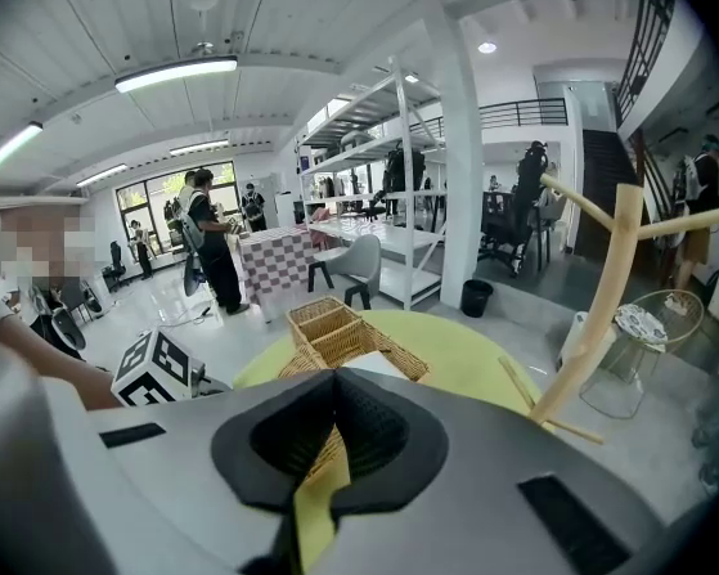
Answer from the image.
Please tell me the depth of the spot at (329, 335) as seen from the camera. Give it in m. It's 0.384 metres away.
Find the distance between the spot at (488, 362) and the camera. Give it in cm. 37.8 centimetres or so.
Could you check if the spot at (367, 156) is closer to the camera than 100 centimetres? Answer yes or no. No
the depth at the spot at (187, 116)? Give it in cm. About 172.9 centimetres.
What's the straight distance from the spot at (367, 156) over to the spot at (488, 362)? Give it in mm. Estimated: 1986 millimetres.
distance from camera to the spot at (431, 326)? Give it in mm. It's roughly 506 millimetres from the lens.
